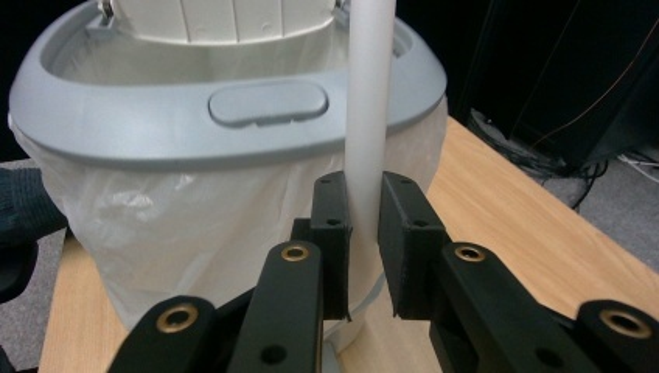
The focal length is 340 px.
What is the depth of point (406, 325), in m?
0.32
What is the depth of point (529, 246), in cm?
39.9
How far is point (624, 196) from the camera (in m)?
1.40
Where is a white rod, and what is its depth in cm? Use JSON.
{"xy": [369, 146], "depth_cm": 9.4}
